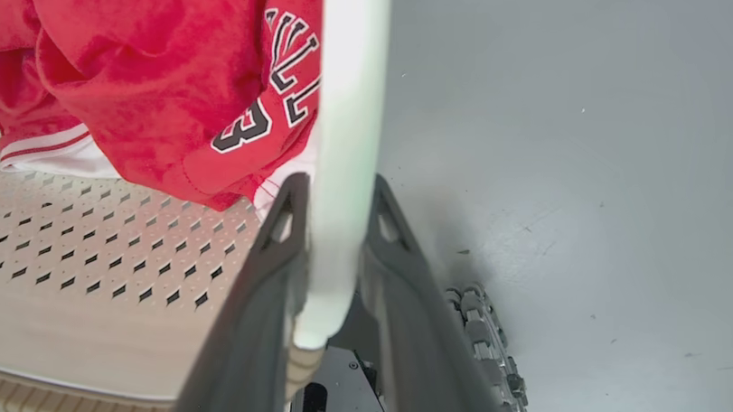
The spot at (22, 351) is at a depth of 16 centimetres.
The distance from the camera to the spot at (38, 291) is 18 centimetres.
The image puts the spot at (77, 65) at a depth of 17 centimetres.
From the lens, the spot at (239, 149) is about 18 centimetres away.
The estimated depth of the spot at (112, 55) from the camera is 17 centimetres.
